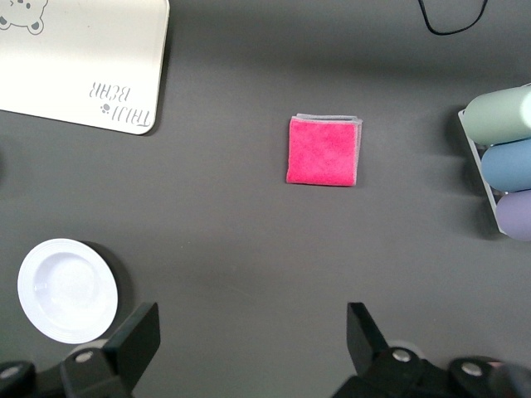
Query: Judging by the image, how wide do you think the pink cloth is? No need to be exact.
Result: roughly 120 mm
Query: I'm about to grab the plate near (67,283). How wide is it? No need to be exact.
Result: roughly 223 mm
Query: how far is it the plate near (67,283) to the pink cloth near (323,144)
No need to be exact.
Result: roughly 600 mm
